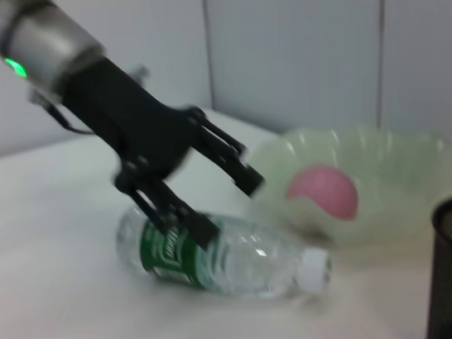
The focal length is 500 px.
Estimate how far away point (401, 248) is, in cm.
45.0
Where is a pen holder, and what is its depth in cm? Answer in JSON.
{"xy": [439, 318], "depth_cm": 29.3}
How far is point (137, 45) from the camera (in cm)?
85.6
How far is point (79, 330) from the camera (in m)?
0.39
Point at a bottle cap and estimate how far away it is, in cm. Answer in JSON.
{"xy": [314, 269], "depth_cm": 36.6}
